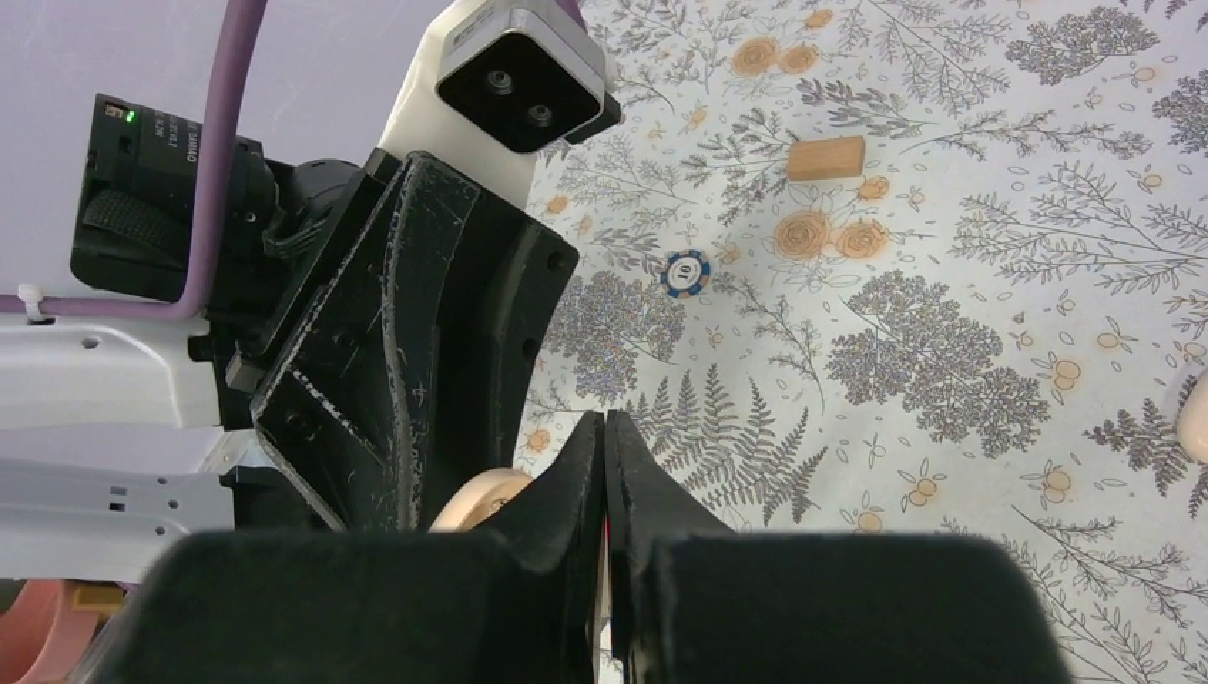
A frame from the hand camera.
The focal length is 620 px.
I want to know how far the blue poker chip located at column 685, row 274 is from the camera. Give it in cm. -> 47.0 cm
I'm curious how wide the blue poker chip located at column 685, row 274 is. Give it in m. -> 0.040 m
